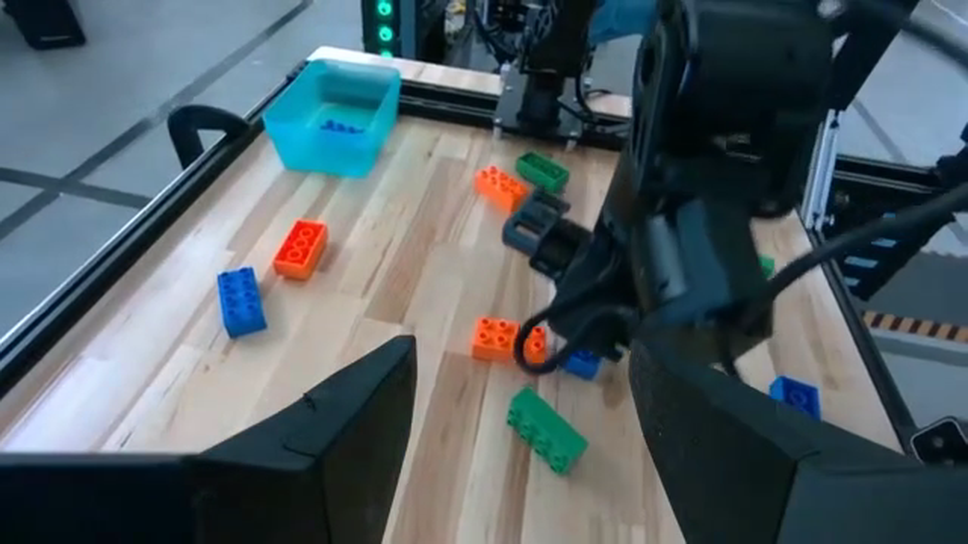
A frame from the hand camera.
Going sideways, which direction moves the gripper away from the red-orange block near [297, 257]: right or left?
Right
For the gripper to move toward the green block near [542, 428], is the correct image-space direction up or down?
Down
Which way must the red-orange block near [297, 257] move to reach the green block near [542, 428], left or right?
Right
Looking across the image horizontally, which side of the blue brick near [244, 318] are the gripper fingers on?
Right
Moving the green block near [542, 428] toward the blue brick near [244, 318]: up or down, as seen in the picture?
Up
